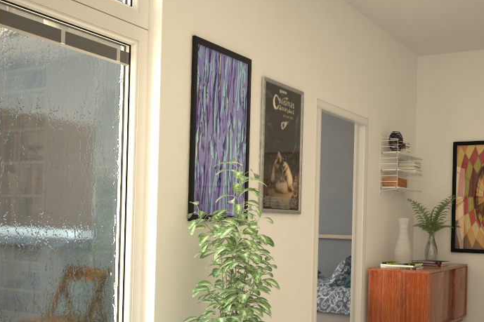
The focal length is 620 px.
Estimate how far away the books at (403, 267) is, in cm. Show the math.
Endpoints: (379, 266), (422, 267)
True span ≈ 37.3 cm
Span in the image = sqrt((422 - 379)^2 + (267 - 266)^2) = 43 px
Distance = focal length * true span / span in the image = 620 * 37.3 / 43 = 537.8 cm
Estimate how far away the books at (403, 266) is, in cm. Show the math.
Endpoints: (379, 265), (422, 266)
True span ≈ 37.1 cm
Span in the image = sqrt((422 - 379)^2 + (266 - 265)^2) = 43 px
Distance = focal length * true span / span in the image = 620 * 37.1 / 43 = 534.9 cm
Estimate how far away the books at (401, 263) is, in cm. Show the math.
Endpoints: (380, 264), (422, 264)
True span ≈ 37.1 cm
Span in the image = 422 - 380 = 42 px
Distance = focal length * true span / span in the image = 620 * 37.1 / 42 = 547.7 cm
